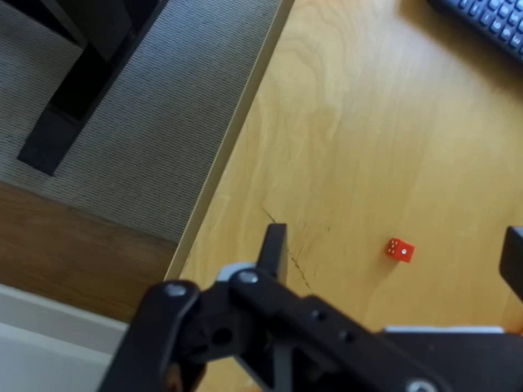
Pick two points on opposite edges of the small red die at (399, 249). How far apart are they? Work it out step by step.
Physical size ≈ 2.2 cm
Edge pixels: (387, 245), (412, 255)
Apparent size = sqrt((412 - 387)^2 + (255 - 245)^2) = 27 px
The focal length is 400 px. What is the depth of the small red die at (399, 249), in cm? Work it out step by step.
Distance from the camera = focal length * physical size / apparent size = 400 * 2.2 / 27 = 32.6 cm
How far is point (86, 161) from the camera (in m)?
0.987
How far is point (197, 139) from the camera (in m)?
1.043
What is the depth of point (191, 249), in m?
0.289
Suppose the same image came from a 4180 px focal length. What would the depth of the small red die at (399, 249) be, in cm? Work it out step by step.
Distance from the camera = focal length * physical size / apparent size = 4180 * 2.2 / 27 = 340.6 cm
